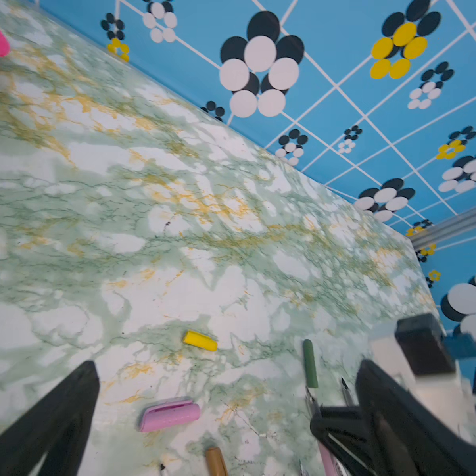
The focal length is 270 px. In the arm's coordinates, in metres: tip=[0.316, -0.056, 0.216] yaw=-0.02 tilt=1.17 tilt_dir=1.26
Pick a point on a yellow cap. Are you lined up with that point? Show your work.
Yellow cap: pixel (194, 338)
Where the gripper would land if lowered straight down: (93, 404)
Offset right in the image ≈ 0.089 m
Offset up in the image ≈ 0.059 m
Image right, in the arm's axes = (cos(yaw), sin(yaw)) = (cos(-0.02), sin(-0.02)) = (1.000, -0.020)
Image up, in the arm's axes = (-sin(yaw), cos(yaw)) = (0.020, 1.000)
Move = offset right · image right + offset up · image up = 0.089 · (1.000, -0.020) + 0.059 · (0.020, 1.000) = (0.090, 0.057) m
New position = tip + move = (0.316, -0.056) + (0.090, 0.057) = (0.406, 0.001) m
Distance to move = √(0.090² + 0.057²) = 0.107 m
Lined up (within 0.02 m)? 0.107 ≥ 0.02, so no
